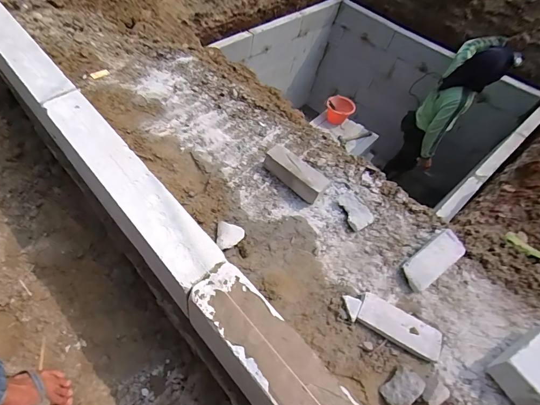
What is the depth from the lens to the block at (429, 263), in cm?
89.7
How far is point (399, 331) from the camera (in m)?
0.790
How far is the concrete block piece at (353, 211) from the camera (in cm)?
97.1
